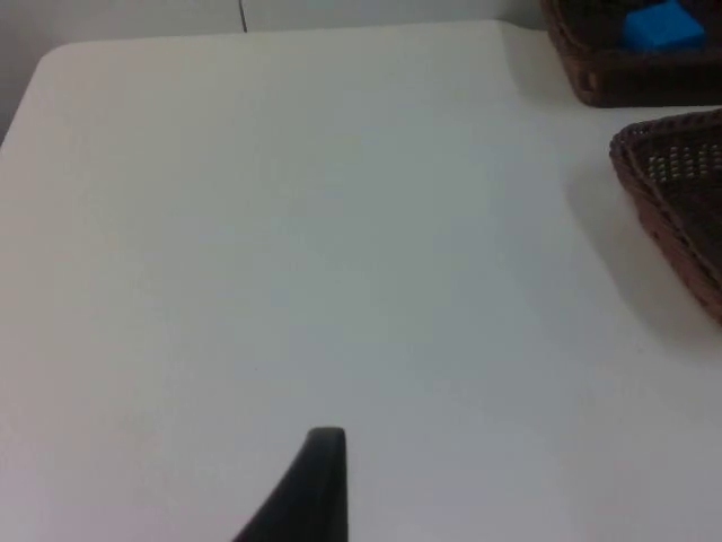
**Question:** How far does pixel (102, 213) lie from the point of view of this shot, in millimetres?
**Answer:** About 571 millimetres.

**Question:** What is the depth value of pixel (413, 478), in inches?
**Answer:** It's about 16.4 inches away.

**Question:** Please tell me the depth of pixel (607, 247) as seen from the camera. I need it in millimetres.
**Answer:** It's about 533 millimetres away.

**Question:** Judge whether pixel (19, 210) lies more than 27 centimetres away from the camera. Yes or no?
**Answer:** yes

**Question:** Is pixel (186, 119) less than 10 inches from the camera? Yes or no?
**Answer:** no

